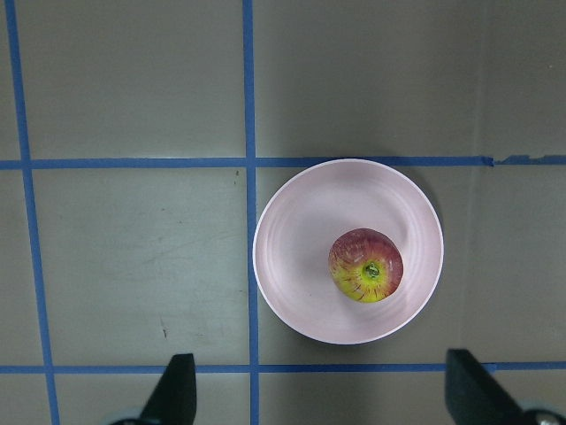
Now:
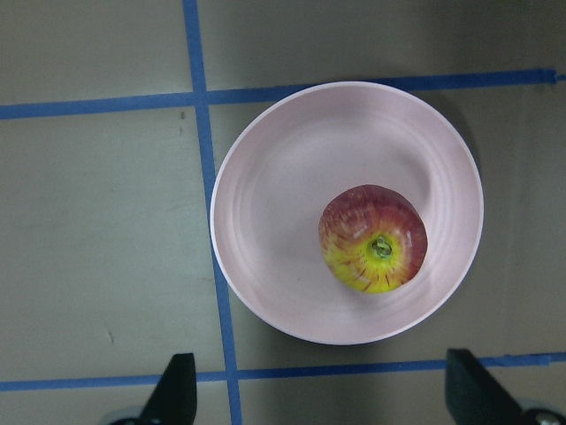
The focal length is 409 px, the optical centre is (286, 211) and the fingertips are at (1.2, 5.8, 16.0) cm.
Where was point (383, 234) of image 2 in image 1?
[374, 261]
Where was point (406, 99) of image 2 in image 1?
[390, 172]
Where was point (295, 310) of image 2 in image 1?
[308, 317]
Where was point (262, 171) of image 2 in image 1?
[290, 215]
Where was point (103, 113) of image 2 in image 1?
[180, 168]
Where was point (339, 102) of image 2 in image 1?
[347, 171]
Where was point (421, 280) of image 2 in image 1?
[400, 299]
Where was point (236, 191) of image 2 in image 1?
[271, 228]
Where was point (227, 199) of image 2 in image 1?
[264, 233]
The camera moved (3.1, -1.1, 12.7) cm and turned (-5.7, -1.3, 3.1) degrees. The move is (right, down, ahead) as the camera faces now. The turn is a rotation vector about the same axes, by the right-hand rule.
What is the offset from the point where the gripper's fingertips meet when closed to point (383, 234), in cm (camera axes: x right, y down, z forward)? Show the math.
In image 1: (374, 261)
Lens distortion: small
Corrected for the turn = (374, 261) rotated by (5.7, 1.3, -3.1) degrees = (385, 215)
Parallax in y = 215 - 234 = -19 px
Pixels from centre = 215 - 211 = 4 px
Depth = (focal length * move down - pixels from centre * move ahead) / parallax = (409 * (-1.1) - 4 * 12.7) / (-19) = (-449.9 - 50.8) / (-19) = -500.7 / (-19) = 26.4 cm
Right of the camera = (x - centre x) * depth / focal length = (383 - 286) * 26.4 / 409 = 6.3 cm
Down from the camera = (y - centre y) * depth / focal length = (234 - 211) * 26.4 / 409 = 1.5 cm
Offset = (right, down, depth) - fingertips = (6.3, 1.5, 26.4) - (1.2, 5.8, 16.0) = (5.1, -4.3, 10.4) cm
Would the fingertips close on that exact spot? no
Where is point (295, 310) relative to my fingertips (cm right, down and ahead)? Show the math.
In image 1: (308, 317)
Lens distortion: small
Corrected for the turn = (308, 317) rotated by (5.7, 1.3, -3.1) degrees = (321, 273)
Parallax in y = 273 - 310 = -37 px
Pixels from centre = 273 - 211 = 62 px
Depth = (focal length * move down - pixels from centre * move ahead) / parallax = (409 * (-1.1) - 62 * 12.7) / (-37) = (-449.9 - 787.4) / (-37) = -1237.3 / (-37) = 33.4 cm
Right of the camera = (x - centre x) * depth / focal length = (295 - 286) * 33.4 / 409 = 0.7 cm
Down from the camera = (y - centre y) * depth / focal length = (310 - 211) * 33.4 / 409 = 8.1 cm
Offset = (right, down, depth) - fingertips = (0.7, 8.1, 33.4) - (1.2, 5.8, 16.0) = (-0.5, 2.3, 17.4) cm
Would the fingertips close on that exact spot? no
